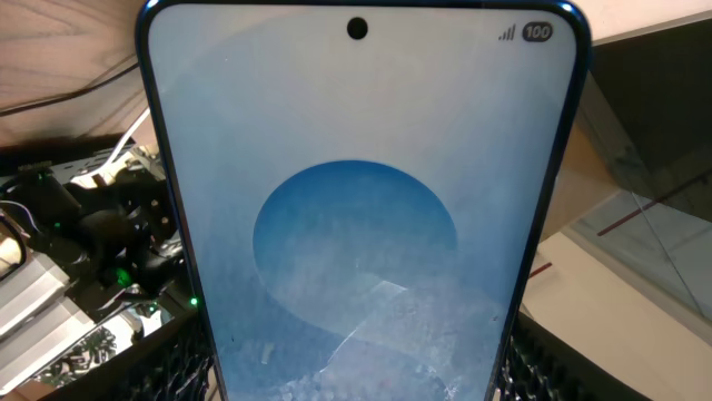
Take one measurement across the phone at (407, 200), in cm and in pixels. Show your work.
True size ≈ 7.8 cm
Endpoints: (174, 200), (547, 200)
Size in the image = 547 - 174 = 373 px
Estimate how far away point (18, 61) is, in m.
0.30
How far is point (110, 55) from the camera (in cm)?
38.2
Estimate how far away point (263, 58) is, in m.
0.06
